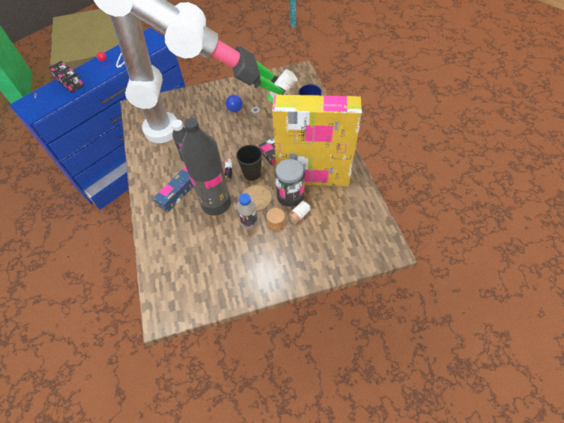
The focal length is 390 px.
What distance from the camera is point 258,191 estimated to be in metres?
1.131

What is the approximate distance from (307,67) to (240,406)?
1357 millimetres

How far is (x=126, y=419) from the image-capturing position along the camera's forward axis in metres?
1.584

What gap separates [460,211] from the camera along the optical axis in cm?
206.5

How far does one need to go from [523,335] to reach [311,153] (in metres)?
1.379

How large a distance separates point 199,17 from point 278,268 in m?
0.640

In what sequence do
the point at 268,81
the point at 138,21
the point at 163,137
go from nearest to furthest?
the point at 138,21, the point at 268,81, the point at 163,137

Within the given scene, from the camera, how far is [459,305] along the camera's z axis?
1.790 metres

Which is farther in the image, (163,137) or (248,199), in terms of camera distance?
(163,137)

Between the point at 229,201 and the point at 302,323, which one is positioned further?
the point at 302,323

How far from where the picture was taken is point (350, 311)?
5.884ft

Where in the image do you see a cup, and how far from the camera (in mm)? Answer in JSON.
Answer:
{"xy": [249, 157], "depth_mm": 1151}

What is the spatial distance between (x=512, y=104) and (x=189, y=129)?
2380mm

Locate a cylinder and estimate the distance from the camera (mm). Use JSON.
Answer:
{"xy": [276, 218], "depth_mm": 1044}

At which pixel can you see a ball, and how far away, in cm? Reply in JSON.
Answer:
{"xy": [234, 103], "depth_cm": 127.3}

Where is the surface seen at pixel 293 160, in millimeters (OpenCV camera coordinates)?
(31, -135, 1034)

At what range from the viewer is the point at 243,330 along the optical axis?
176.1 centimetres

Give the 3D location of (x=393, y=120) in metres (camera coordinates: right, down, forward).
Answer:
(0.693, -0.569, 2.443)

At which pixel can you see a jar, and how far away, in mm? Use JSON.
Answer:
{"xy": [290, 182], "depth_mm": 1009}

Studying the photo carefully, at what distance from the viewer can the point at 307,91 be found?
1.228 m

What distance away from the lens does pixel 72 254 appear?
2004mm
